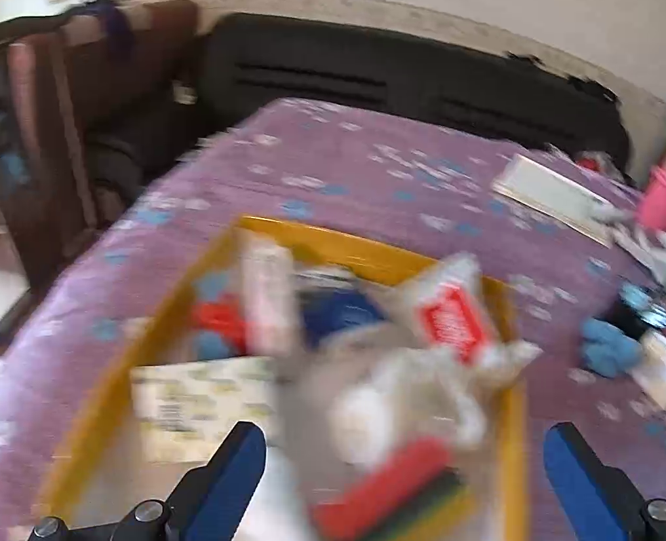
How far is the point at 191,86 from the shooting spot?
4.894 ft

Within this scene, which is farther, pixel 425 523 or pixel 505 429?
pixel 505 429

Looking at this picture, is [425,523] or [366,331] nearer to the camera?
[425,523]

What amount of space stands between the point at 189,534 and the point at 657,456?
34.5 centimetres

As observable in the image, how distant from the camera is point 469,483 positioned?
197 mm

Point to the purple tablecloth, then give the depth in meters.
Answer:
(342, 164), 0.531 meters

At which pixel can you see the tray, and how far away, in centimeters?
[514, 466], 18.7 centimeters

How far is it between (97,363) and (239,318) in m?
0.110

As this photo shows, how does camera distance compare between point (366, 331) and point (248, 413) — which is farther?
point (366, 331)

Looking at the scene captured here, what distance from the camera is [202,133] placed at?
4.702ft

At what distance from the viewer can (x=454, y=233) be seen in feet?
1.359

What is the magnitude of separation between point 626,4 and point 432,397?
1.991 m

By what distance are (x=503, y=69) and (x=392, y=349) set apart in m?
1.503

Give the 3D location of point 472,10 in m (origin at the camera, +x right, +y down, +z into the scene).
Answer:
(0.523, -1.123, 1.377)

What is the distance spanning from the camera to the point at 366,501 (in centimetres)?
17.6

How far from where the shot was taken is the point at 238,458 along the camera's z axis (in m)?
0.091

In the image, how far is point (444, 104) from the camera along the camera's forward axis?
55.99 inches

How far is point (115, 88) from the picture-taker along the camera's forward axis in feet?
3.783

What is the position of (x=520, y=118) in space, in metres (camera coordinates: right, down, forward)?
(0.716, -0.632, 1.406)
